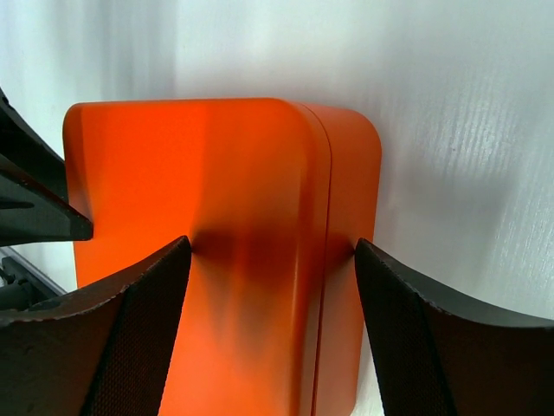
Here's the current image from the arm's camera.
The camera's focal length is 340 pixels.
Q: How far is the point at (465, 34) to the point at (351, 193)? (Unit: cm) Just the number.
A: 7.7
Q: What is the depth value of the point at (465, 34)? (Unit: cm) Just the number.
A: 13.2
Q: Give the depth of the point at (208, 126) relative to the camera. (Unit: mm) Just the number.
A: 132
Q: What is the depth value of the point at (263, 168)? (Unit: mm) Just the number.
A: 120
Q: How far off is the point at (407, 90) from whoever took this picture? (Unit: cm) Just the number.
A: 14.8
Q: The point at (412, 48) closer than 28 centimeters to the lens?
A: Yes.
